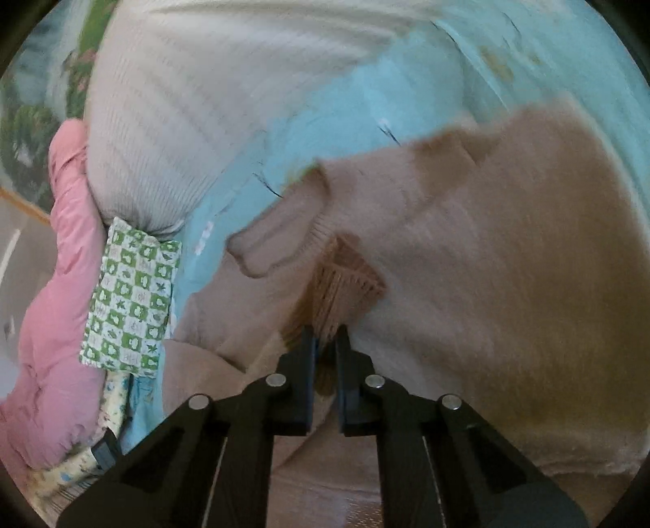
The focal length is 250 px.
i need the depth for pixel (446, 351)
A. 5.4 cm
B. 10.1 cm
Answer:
B.
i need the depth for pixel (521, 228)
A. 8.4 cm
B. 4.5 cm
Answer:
A.
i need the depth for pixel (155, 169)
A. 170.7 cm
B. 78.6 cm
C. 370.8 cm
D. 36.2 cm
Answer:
D.
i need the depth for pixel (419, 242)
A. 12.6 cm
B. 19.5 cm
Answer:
A.
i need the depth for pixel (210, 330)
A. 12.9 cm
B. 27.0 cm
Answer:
B.
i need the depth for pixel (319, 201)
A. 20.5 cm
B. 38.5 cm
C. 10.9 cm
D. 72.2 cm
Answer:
A.
